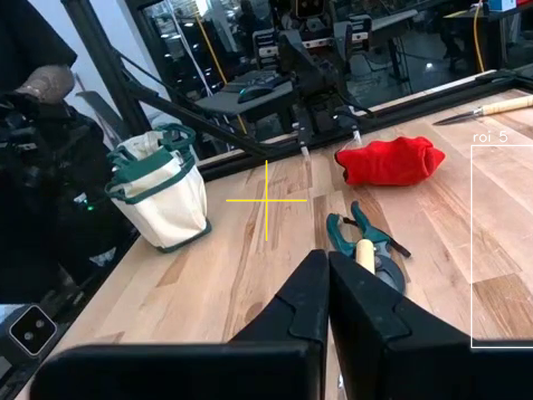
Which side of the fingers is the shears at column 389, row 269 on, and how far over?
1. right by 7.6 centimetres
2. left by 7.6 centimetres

1

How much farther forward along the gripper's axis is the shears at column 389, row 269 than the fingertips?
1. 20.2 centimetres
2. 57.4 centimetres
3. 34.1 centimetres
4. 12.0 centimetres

1

